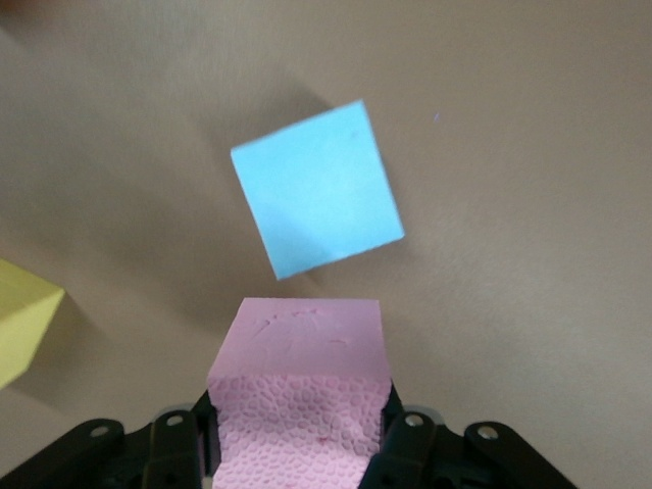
- distance camera the spot at pixel <276, 93>
Roughly is fine.
- 22 centimetres
- At what distance from the camera does the spot at pixel <305, 344> appear? Roughly is fine.
- 14 centimetres
- The spot at pixel <583, 189> is how far from the camera? Roughly is fine.
- 23 centimetres
